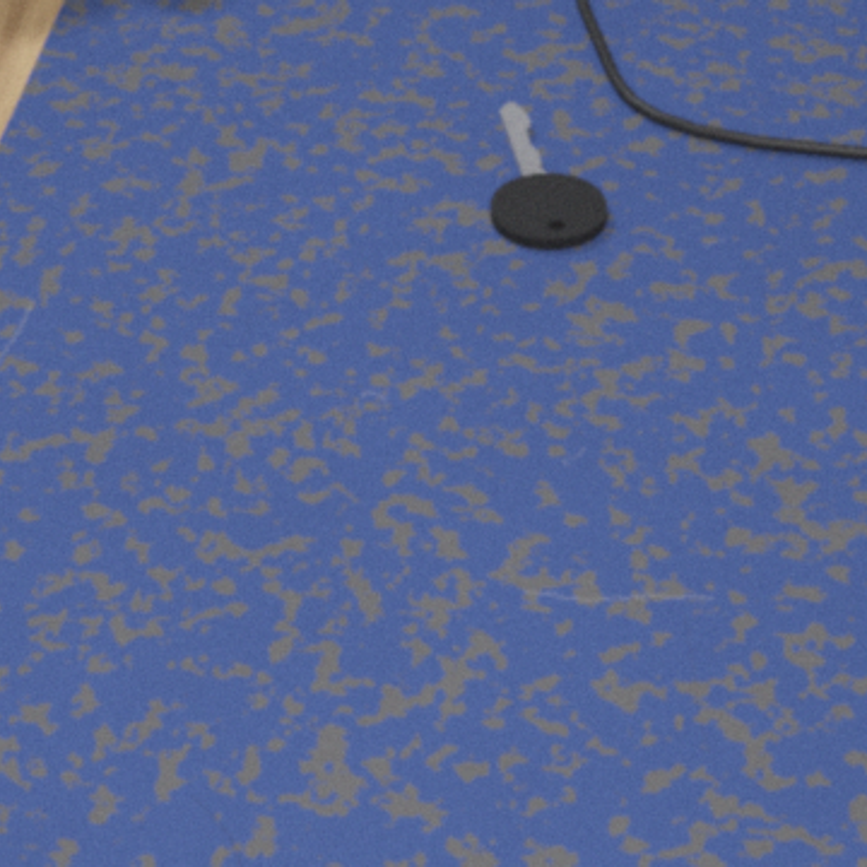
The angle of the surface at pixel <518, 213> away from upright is 90°.
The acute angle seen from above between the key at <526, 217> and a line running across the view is 71°.
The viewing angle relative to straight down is 50°.
